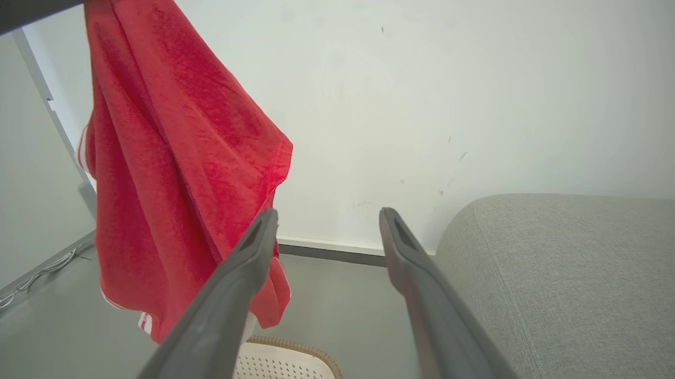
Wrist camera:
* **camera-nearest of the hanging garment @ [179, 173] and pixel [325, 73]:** The hanging garment @ [179, 173]
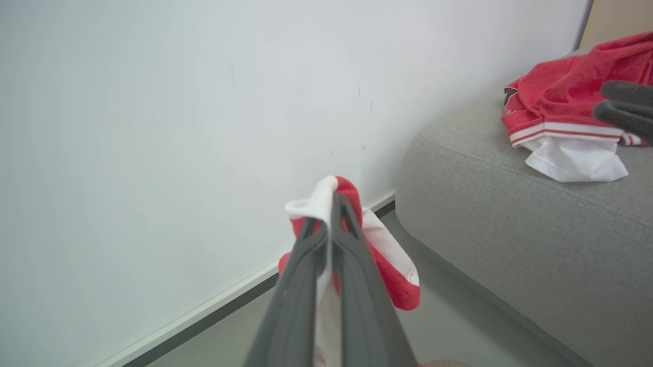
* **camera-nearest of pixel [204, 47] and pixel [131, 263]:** Pixel [204, 47]
